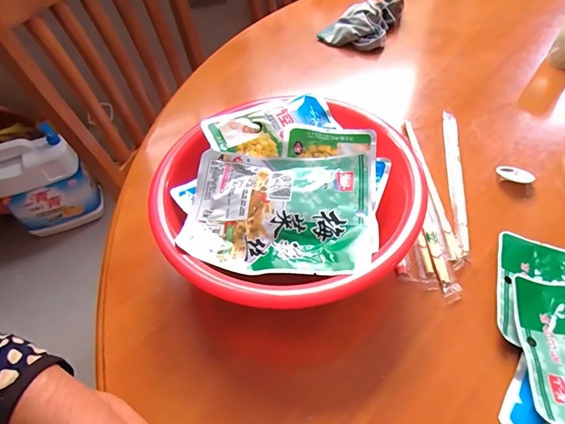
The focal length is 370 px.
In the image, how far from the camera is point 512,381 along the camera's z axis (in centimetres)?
27.3

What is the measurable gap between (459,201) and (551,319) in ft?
0.431

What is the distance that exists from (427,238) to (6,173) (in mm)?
1253

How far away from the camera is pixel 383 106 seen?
486 mm

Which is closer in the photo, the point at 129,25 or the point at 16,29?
the point at 16,29

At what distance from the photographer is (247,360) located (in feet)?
0.977

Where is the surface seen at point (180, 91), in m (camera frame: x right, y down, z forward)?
(-0.153, -0.180, 0.552)

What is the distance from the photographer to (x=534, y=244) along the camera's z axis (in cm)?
34.3

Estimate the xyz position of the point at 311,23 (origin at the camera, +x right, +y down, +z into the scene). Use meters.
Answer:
(0.051, -0.329, 0.646)

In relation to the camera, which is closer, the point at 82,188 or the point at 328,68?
the point at 328,68

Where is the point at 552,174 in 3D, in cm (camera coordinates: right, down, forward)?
(29.3, -4.1, 40.2)

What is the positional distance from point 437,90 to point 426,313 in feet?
1.085

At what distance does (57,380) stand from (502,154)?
0.485 m

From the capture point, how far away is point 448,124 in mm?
453

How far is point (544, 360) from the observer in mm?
267

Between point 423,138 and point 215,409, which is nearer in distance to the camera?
point 215,409

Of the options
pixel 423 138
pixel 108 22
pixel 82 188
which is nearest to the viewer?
pixel 423 138

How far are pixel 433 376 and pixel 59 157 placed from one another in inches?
47.63

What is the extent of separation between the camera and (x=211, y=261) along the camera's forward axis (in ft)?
0.933

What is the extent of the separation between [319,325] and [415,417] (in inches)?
3.72

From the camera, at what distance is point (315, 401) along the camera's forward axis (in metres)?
0.275

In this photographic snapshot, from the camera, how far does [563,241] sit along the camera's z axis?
34.8 centimetres

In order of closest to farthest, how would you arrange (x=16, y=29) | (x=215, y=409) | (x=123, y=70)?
(x=215, y=409), (x=16, y=29), (x=123, y=70)
